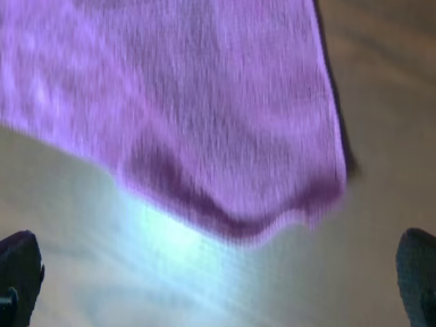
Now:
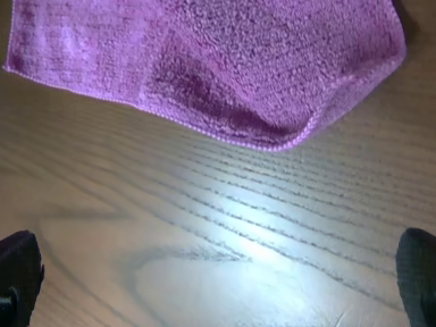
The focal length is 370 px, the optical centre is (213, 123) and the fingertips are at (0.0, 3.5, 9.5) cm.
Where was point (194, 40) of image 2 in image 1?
[173, 137]
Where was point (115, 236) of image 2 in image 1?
[78, 270]
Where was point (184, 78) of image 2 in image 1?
[161, 166]
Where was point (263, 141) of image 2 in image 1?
[223, 230]
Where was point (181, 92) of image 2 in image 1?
[157, 177]
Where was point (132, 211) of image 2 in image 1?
[96, 252]
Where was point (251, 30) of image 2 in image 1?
[225, 144]
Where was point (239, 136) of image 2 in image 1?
[204, 220]
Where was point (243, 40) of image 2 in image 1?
[218, 153]
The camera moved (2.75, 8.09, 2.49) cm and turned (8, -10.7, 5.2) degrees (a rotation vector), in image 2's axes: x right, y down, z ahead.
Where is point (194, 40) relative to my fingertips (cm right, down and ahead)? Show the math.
Same point in image 1: (173, 137)
Lens distortion: small
Without the rotation = (173, 137) rotated by (-8, 10.7, -5.2) degrees = (246, 190)
Disparity in y = 190 - 40 = 150 px
Pixels from centre = 190 - 123 = 67 px
Depth = (focal length * move down - pixels from centre * move ahead) / disparity = (370 * 8.09 - 67 * 2.49) / 150 = (2993.3 - 166.83) / 150 = 2826.47 / 150 = 18.8 cm
Right of the camera = (x - centre x) * depth / focal length = (194 - 213) * 18.8 / 370 = -1.0 cm
Down from the camera = (y - centre y) * depth / focal length = (40 - 123) * 18.8 / 370 = -4.2 cm
From the fingertips = (right, down, depth) - fingertips = (-1.0, -4.2, 18.8) - (0.0, 3.5, 9.5) = (-1.0, -7.7, 9.3) cm
Between the fingers? no
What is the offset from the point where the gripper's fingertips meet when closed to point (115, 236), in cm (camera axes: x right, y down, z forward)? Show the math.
Same point in image 1: (78, 270)
Lens distortion: small
Without the rotation = (78, 270) rotated by (-8, 10.7, -5.2) degrees = (162, 334)
Disparity in y = 334 - 236 = 98 px
Pixels from centre = 334 - 123 = 211 px
Depth = (focal length * move down - pixels from centre * move ahead) / disparity = (370 * 8.09 - 211 * 2.49) / 98 = (2993.3 - 525.39) / 98 = 2467.91 / 98 = 25.2 cm
Right of the camera = (x - centre x) * depth / focal length = (115 - 213) * 25.2 / 370 = -6.7 cm
Down from the camera = (y - centre y) * depth / focal length = (236 - 123) * 25.2 / 370 = 7.7 cm
From the fingertips = (right, down, depth) - fingertips = (-6.7, 7.7, 25.2) - (0.0, 3.5, 9.5) = (-6.7, 4.2, 15.7) cm
Between the fingers? no
